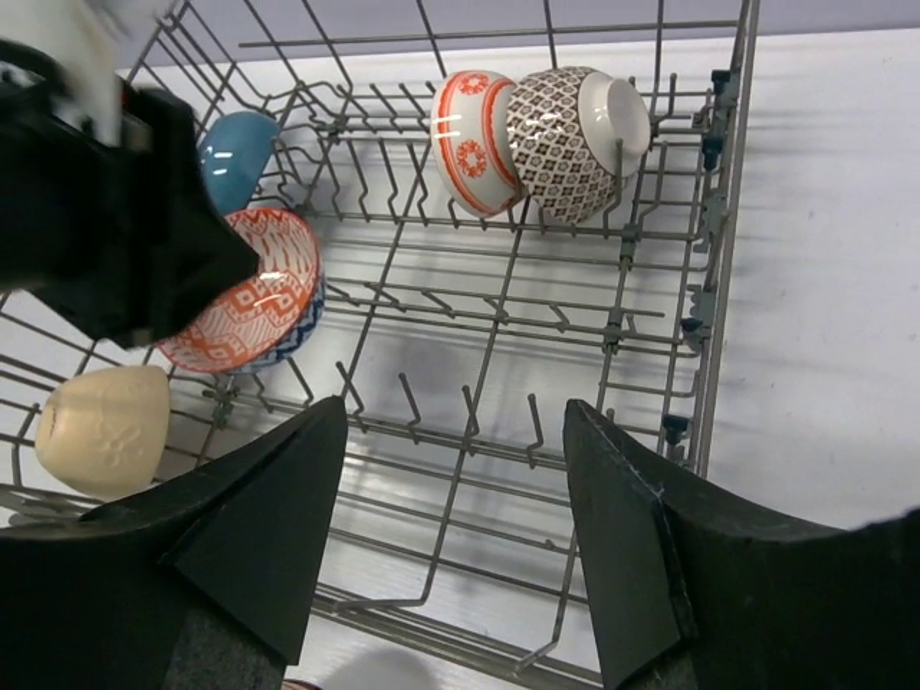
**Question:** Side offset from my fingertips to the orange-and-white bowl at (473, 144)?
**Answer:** 0.2 inches right

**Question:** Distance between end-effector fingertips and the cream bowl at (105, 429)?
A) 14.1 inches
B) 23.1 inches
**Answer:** A

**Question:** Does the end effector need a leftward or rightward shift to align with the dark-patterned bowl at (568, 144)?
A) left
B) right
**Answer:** B

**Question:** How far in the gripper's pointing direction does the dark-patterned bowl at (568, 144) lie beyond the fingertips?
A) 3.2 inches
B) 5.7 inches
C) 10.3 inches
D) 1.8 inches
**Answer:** C

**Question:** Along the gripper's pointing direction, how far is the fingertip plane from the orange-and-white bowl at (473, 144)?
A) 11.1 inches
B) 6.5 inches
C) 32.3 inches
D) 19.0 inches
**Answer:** A

